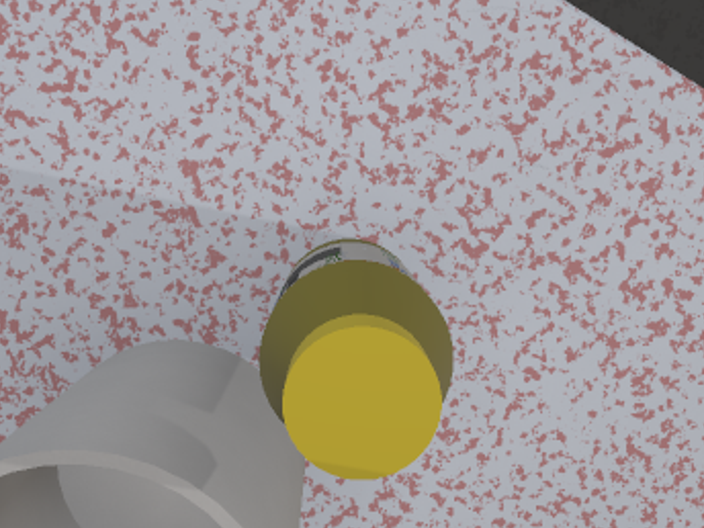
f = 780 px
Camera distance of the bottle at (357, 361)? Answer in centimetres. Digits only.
14.3
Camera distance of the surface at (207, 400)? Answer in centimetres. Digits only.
20.1
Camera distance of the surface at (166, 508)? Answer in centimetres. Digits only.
25.6
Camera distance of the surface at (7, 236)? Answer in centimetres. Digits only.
24.9
